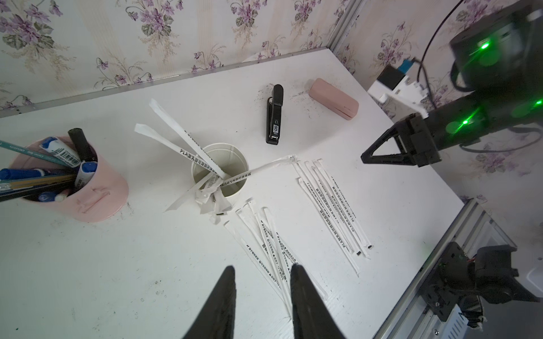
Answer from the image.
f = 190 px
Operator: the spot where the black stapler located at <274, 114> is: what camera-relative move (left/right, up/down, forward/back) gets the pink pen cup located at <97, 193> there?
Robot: right: 26.4 cm, then up: 16.2 cm, then forward: 21.2 cm
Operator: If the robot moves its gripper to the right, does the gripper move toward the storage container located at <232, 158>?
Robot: no
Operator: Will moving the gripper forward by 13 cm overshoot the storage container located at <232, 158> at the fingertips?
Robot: no
